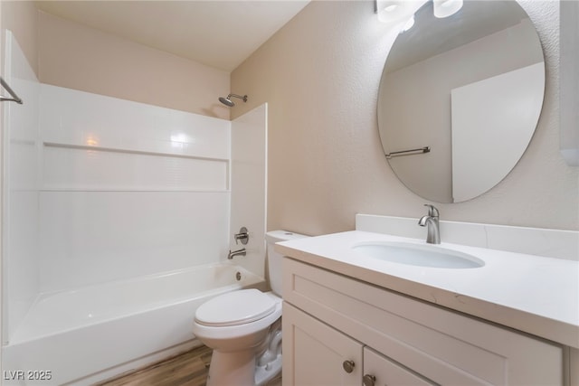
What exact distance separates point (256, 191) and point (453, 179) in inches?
58.5

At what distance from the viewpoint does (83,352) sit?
1273mm

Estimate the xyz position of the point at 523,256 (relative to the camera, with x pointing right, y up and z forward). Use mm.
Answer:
(711, -192, 708)

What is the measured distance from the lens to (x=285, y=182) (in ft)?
5.72

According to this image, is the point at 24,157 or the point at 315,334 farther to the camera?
the point at 24,157

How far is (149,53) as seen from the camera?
6.86 feet

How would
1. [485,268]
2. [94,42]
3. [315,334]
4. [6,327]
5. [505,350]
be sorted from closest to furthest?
[505,350] → [485,268] → [315,334] → [6,327] → [94,42]

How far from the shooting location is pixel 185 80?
7.45 feet

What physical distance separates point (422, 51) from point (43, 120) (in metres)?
2.40

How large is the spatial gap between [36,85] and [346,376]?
2419mm

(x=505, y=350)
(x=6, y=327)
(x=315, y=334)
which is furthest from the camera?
(x=6, y=327)

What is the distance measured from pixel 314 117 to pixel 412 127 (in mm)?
626

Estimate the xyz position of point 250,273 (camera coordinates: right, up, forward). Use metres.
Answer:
(-0.34, -0.70, 2.03)

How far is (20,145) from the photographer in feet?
4.18

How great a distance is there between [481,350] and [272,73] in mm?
1971

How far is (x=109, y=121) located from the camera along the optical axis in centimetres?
188

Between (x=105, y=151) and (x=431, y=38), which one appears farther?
(x=105, y=151)

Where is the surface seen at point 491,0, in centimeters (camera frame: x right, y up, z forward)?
(74, 70, 85)

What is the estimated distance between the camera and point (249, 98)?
219cm

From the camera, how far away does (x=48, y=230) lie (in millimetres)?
1663

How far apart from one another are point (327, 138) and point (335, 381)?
3.78ft

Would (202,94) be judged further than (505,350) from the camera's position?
Yes

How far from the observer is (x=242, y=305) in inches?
51.5
